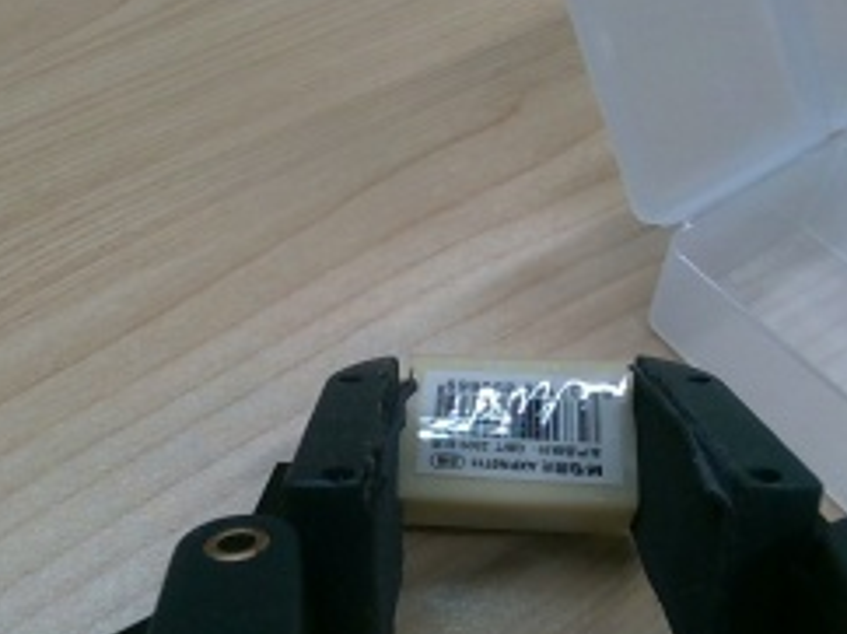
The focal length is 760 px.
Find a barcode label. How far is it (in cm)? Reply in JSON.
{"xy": [509, 425], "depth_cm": 9.3}
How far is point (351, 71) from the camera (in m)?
0.171
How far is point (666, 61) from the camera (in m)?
0.113
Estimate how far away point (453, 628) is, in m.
0.105
